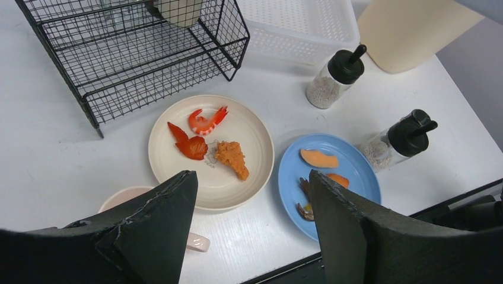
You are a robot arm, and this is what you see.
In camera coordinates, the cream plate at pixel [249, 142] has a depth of 0.45 metres.
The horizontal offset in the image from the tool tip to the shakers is 0.14 metres to the right.
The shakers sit 0.47 metres from the camera.
